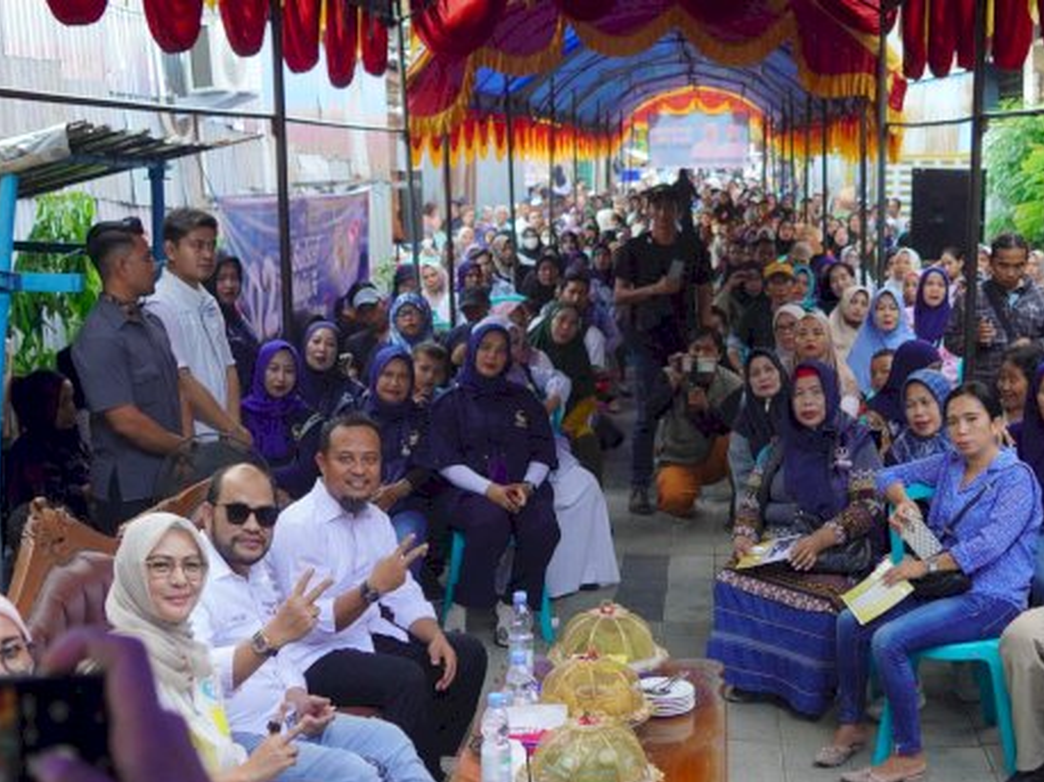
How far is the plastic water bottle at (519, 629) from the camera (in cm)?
438.9
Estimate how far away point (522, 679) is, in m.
4.29
